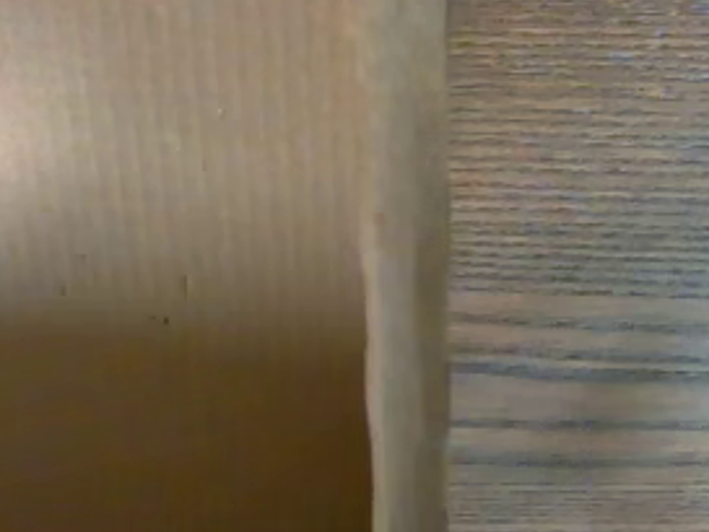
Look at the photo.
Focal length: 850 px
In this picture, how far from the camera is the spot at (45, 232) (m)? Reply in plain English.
Seen from the camera, the spot at (45, 232) lies at a depth of 0.158 metres.
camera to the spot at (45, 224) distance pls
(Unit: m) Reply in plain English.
From the viewpoint of this photo, the spot at (45, 224) is 0.157 metres away.
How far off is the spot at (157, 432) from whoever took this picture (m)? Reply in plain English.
The spot at (157, 432) appears at a camera distance of 0.166 metres.
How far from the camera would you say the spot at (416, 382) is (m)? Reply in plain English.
The spot at (416, 382) is at a depth of 0.065 metres.
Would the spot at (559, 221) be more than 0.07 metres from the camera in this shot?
Yes.
